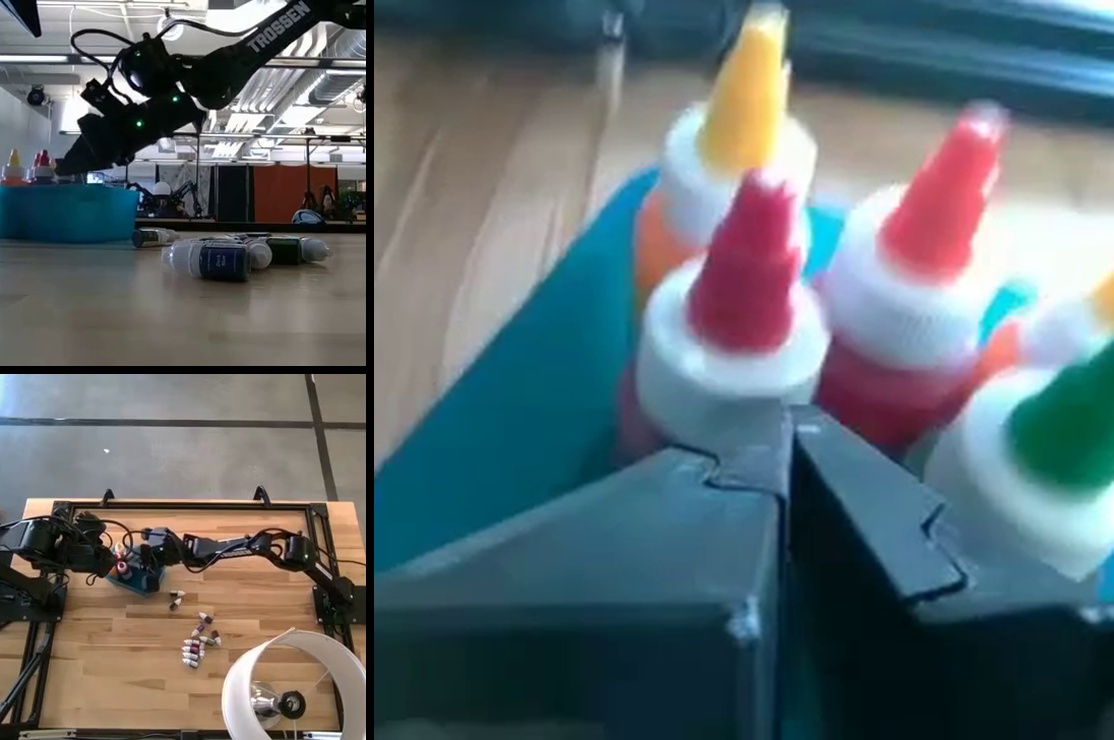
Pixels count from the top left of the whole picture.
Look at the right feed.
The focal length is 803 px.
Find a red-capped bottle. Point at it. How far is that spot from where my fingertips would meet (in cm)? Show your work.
Where the fingertips would meet: at (794, 436), depth ≈ 10.9 cm
Red-capped bottle: at (740, 309), depth ≈ 11.2 cm
Ahead = object depth - fingertip depth = 11.2 - 10.9 = 0.3 cm
Right of the fingertips ≈ -0.7 cm
Down from the fingertips ≈ -1.7 cm
Total distance = sqrt(ahead^2 + right^2 + down^2) = sqrt(0.3^2 + (-0.7)^2 + (-1.7)^2) = 1.9 cm
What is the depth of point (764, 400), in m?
0.115
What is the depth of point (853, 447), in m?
0.089
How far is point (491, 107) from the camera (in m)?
0.293
